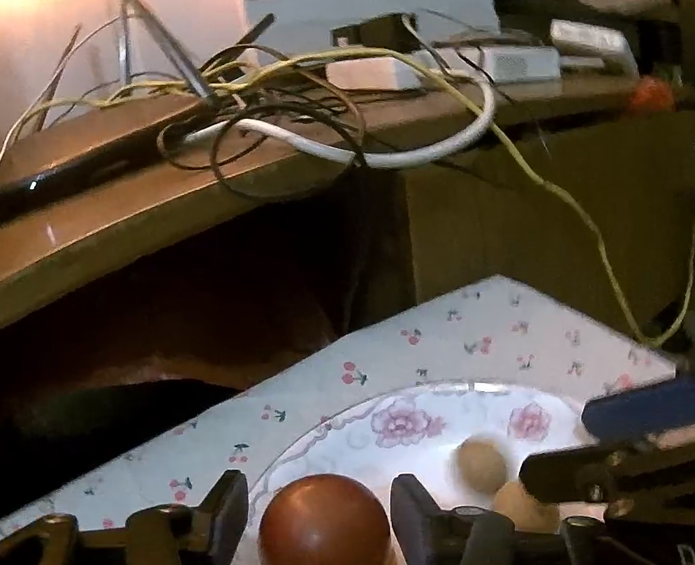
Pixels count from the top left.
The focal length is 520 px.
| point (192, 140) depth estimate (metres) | 0.325 |
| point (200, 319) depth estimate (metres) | 0.326 |
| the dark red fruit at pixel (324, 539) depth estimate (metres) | 0.125 |
